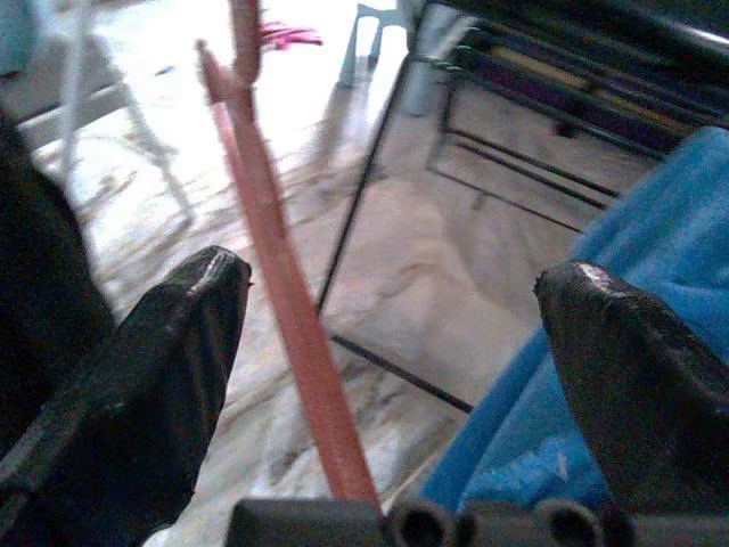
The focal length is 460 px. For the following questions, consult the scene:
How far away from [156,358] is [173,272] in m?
0.027

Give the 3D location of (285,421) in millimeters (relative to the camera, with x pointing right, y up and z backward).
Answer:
(-145, -279, -834)

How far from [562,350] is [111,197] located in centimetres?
117.8

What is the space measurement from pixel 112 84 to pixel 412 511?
814 millimetres

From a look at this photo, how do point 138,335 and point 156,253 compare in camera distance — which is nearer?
point 138,335

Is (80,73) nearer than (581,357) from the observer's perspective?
No

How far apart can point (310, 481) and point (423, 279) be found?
1.593 ft

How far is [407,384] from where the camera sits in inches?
35.57

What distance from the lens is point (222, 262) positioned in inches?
3.43

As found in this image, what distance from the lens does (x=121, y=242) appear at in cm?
100.2

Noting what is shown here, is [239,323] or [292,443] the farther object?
[292,443]

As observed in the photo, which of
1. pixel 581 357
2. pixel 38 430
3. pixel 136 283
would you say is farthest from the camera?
pixel 136 283

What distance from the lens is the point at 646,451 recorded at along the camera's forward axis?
0.069 metres

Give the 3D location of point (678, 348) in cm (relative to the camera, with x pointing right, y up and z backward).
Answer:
(4.5, -1.2, -6.6)

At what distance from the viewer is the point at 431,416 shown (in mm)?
875

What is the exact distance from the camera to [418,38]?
0.586m

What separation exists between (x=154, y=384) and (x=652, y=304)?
77 mm

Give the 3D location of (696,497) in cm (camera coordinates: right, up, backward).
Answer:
(4.4, -3.0, -6.0)

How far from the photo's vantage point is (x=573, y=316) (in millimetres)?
87

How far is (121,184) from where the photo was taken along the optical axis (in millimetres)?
1100

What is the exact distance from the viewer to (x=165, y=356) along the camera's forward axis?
6.2cm

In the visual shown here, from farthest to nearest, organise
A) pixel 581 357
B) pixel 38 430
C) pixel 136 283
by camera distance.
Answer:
pixel 136 283 > pixel 581 357 > pixel 38 430
